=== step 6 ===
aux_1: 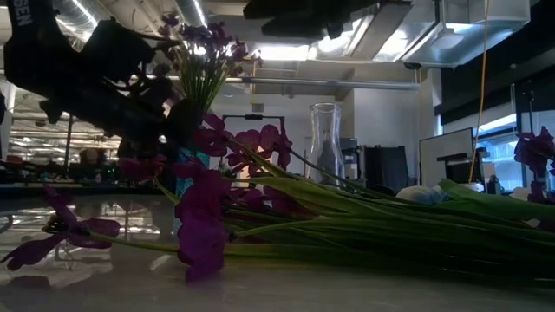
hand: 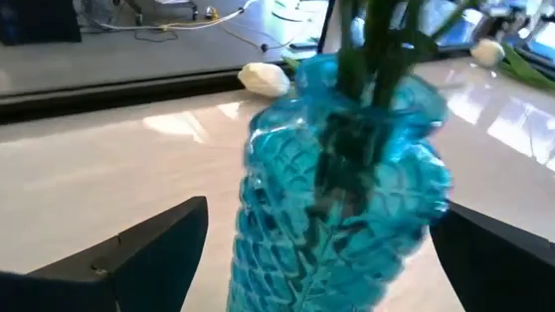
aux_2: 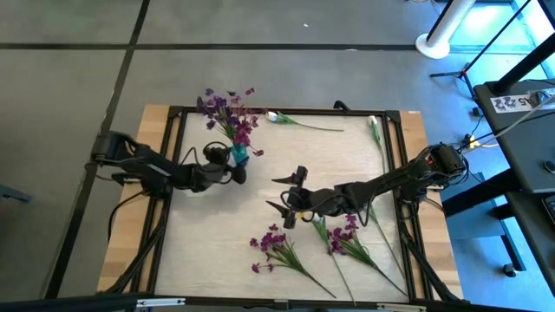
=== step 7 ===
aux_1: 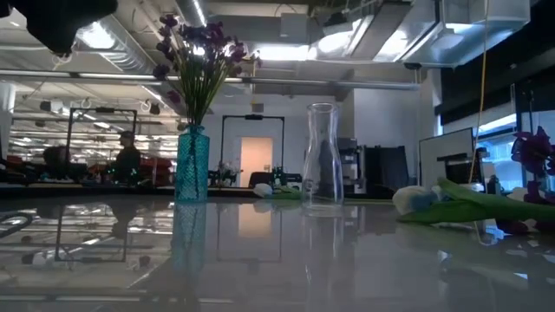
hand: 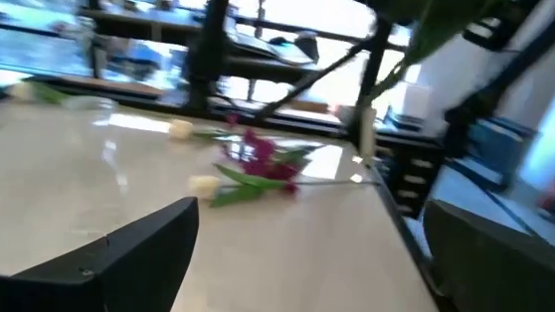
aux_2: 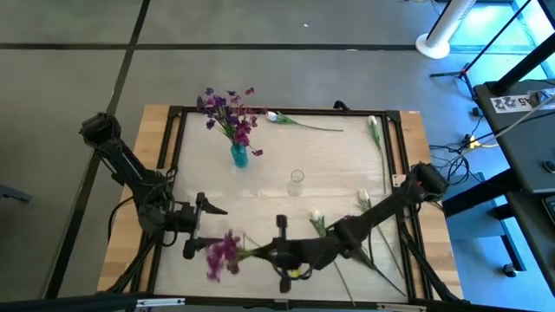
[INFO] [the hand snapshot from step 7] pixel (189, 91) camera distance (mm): 714
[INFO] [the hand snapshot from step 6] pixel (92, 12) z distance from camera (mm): 2380
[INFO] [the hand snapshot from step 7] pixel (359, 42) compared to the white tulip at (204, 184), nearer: white tulip at (204, 184)
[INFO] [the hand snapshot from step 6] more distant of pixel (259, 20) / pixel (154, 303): pixel (259, 20)
